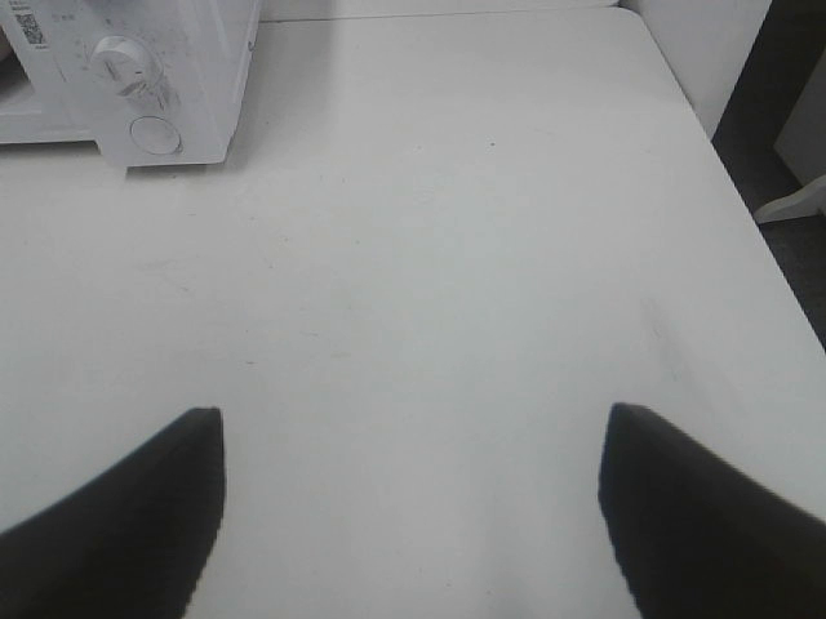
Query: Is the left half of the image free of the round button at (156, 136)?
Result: No
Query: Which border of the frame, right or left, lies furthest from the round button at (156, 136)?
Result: Right
